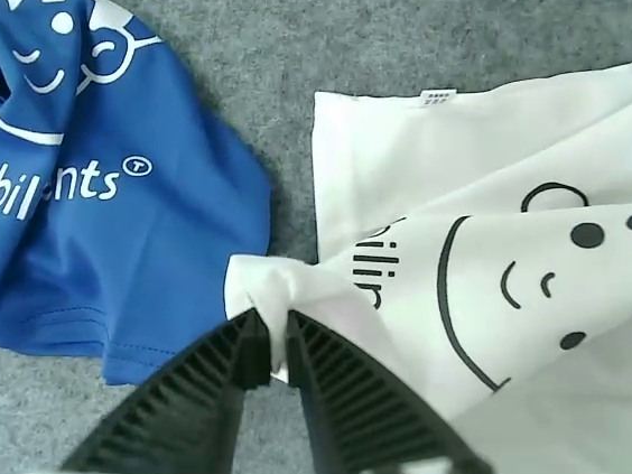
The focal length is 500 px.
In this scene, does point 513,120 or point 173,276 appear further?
point 513,120

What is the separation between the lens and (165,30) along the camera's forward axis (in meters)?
0.248

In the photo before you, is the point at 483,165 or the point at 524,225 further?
the point at 483,165

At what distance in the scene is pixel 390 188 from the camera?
0.235 metres

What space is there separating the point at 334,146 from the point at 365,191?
26 mm

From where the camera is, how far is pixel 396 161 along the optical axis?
0.773 feet

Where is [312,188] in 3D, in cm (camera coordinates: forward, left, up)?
(23.8, 0.2, 2.3)

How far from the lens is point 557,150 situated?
213 mm

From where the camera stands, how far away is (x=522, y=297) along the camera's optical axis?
0.624 ft

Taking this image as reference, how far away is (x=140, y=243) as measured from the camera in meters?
0.205

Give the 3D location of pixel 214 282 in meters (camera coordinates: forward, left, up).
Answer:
(0.204, 0.041, -0.019)

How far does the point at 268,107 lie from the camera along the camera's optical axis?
0.241 meters

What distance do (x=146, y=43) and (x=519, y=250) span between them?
0.183 meters

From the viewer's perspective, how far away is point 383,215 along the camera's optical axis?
23.5 cm

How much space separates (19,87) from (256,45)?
10.5cm

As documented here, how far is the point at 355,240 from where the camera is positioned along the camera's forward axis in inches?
9.26

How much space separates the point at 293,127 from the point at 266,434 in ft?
0.471

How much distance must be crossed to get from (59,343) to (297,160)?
142mm

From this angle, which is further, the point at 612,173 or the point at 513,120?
the point at 513,120

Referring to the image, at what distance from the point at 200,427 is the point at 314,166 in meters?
0.164

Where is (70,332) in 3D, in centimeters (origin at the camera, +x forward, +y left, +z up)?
(23.7, 11.6, -4.5)
